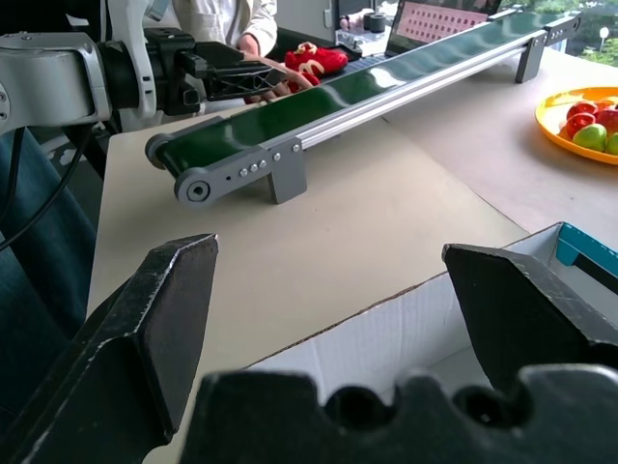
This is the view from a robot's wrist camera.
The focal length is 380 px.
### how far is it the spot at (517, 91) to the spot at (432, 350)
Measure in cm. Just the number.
49.2

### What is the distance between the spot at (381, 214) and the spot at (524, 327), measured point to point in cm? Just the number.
32.7

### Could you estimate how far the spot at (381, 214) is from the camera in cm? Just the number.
39.3

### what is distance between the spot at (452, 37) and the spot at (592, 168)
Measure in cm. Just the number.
29.1

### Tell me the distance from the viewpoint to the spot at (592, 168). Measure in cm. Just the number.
41.8

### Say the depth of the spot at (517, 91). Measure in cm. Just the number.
57.4

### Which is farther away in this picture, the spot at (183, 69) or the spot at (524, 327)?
spot at (183, 69)

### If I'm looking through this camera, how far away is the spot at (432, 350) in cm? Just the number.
25.4

